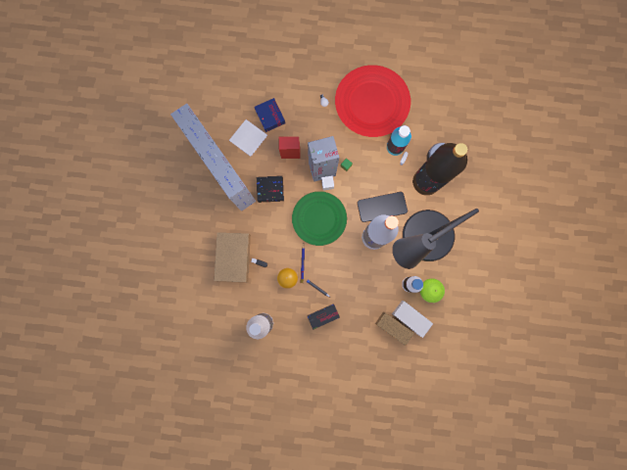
**Let me know the depth of the box at <289, 147>. Report lengths in feet. Just the number.**
4.0

**What distance is the bottle at <399, 140> from the camera at in feet? Just the number.**
3.9

**How far away from the viewer does the phone at <382, 206> sit in feet? Just the number.**
4.2

**What is the depth value of point <117, 82> in feet? Just the number.**
4.4

**Range to point <299, 157> in feet? Just the number.**
4.2

